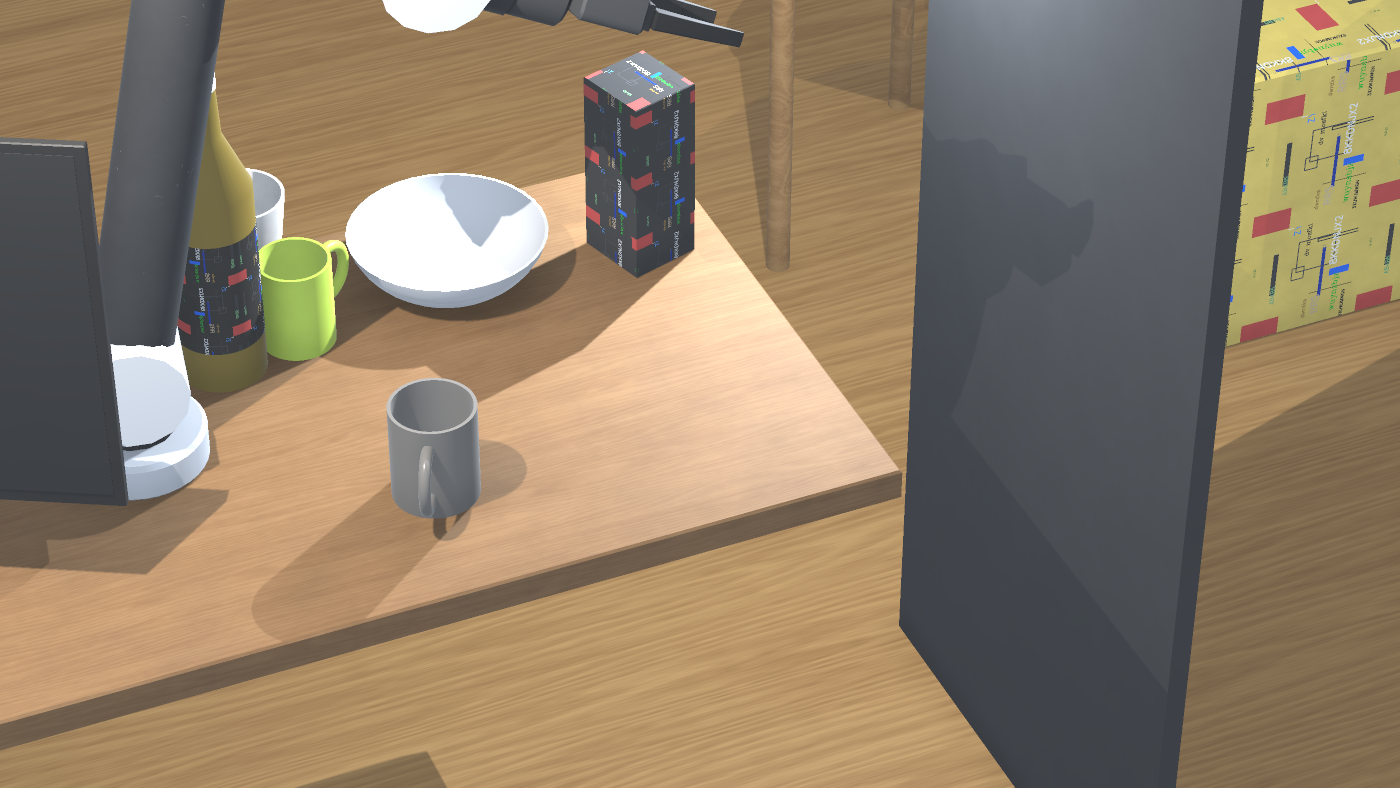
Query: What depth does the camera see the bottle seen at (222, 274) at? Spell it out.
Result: ten feet
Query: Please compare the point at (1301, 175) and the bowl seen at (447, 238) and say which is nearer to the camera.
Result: the bowl seen at (447, 238)
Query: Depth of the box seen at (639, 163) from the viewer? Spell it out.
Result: eleven feet
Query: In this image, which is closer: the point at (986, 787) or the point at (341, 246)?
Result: the point at (341, 246)
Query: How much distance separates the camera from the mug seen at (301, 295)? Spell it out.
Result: eleven feet
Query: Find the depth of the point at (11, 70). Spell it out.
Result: sixteen feet
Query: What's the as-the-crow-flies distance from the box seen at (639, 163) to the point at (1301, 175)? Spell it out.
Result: four feet
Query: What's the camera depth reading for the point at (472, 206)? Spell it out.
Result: eleven feet
